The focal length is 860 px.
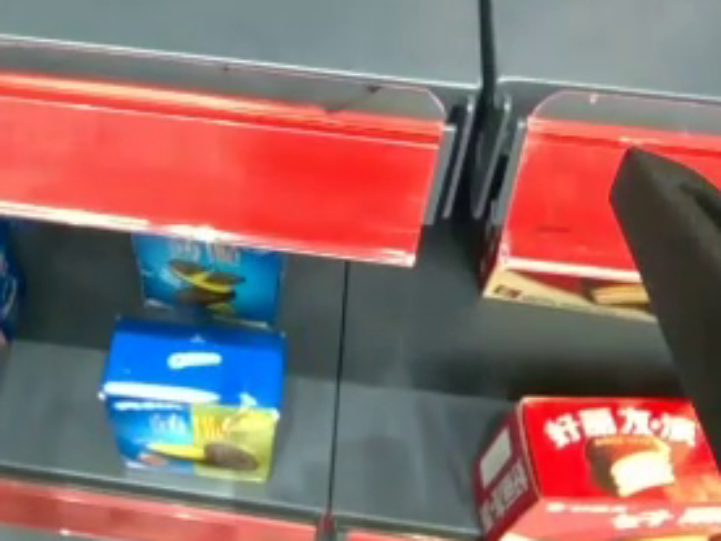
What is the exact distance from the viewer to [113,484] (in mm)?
550

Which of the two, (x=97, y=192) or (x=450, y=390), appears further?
(x=450, y=390)

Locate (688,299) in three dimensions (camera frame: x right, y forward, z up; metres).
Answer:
(0.040, 0.113, -0.003)

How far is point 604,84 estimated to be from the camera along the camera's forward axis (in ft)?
0.703

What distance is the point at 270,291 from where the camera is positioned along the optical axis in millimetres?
571

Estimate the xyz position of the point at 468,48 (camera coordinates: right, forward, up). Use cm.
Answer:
(2.7, 21.8, 5.6)

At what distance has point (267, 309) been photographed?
588 millimetres

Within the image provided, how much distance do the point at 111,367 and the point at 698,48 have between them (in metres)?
0.352

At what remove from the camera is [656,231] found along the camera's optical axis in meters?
0.121

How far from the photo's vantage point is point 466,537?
1.881 ft

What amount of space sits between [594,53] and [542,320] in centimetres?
44.5

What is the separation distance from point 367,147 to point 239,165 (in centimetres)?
3.2

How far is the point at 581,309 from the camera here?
2.153 feet

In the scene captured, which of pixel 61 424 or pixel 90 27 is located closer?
pixel 90 27

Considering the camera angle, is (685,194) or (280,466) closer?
(685,194)

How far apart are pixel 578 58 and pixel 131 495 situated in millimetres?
437

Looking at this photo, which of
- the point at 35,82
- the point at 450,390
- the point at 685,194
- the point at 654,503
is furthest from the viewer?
the point at 450,390

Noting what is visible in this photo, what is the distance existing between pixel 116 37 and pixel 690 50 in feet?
0.474

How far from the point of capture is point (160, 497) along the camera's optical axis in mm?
553

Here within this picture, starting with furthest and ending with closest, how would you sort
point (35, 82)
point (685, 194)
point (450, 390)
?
point (450, 390)
point (35, 82)
point (685, 194)

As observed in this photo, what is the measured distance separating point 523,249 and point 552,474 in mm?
293

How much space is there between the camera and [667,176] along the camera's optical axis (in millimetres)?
121

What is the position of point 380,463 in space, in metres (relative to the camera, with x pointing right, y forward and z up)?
(0.010, 0.589, -0.127)
